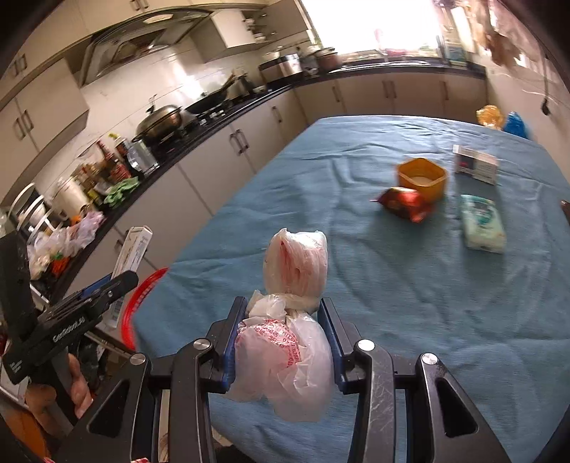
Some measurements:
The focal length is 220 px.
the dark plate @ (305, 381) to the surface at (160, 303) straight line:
not visible
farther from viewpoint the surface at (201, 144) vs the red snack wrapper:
the surface at (201, 144)
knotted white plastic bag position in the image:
(292, 321)
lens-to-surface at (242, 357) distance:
8.3 cm
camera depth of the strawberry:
no strawberry in this image
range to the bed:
bed not visible
